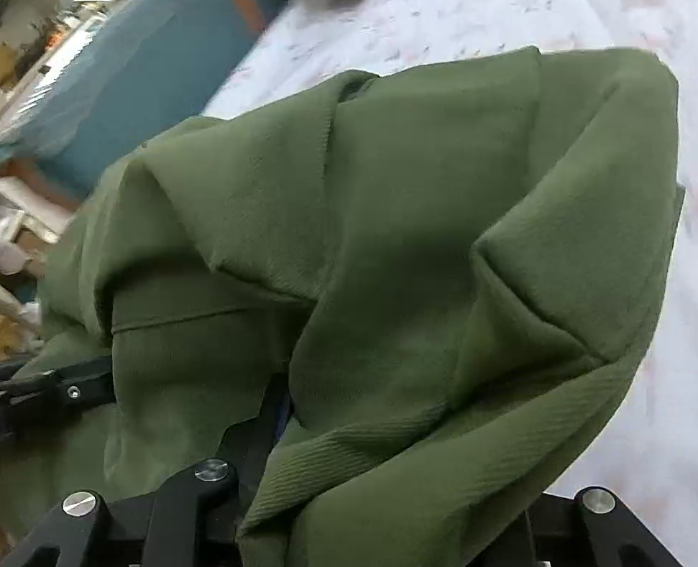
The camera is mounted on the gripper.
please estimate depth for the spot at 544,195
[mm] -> In camera coordinates, the spot at 544,195 has a depth of 71 millimetres.
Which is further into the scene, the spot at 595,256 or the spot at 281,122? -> Measured from the camera, the farther of the spot at 595,256 and the spot at 281,122 is the spot at 281,122.
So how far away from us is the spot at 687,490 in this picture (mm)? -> The spot at 687,490 appears at a camera distance of 131 millimetres.
